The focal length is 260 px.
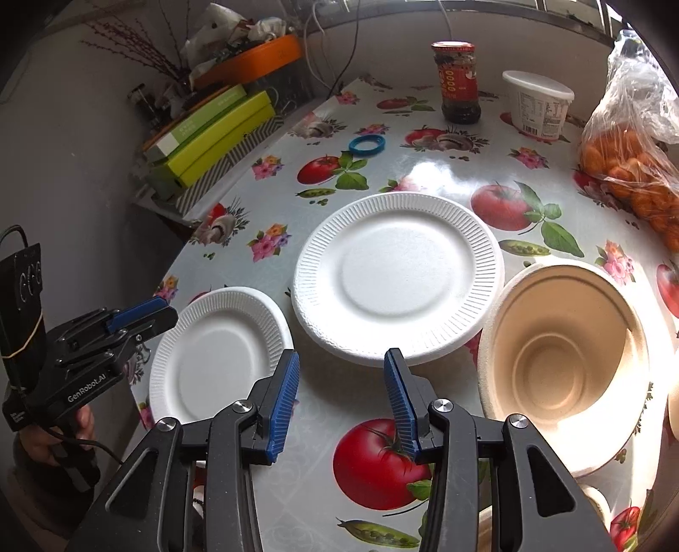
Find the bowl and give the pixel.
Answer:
(565,361)

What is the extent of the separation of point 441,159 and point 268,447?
33.5 centimetres

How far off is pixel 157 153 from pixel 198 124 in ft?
0.337

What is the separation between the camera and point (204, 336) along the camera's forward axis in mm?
251

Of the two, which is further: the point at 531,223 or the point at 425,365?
the point at 531,223

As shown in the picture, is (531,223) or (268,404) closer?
(268,404)

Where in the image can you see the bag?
(628, 128)

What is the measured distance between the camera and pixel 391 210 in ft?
0.808

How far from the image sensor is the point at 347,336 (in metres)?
0.184

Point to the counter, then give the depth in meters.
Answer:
(382, 178), 0.290 meters

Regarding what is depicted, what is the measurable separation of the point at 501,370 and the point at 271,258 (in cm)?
24.0

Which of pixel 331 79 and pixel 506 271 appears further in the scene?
pixel 331 79

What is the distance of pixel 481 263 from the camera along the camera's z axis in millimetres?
182

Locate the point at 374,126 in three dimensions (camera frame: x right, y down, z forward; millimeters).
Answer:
(59, -273, 375)

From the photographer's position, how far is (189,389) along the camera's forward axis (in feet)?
0.729

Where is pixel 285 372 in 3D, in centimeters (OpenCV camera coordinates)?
(-2.2, 3.4, 10.1)

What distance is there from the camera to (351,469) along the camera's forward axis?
0.487ft

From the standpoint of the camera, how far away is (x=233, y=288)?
0.810 ft

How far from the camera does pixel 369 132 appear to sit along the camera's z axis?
1.203 ft

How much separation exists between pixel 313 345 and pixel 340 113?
45.4 centimetres
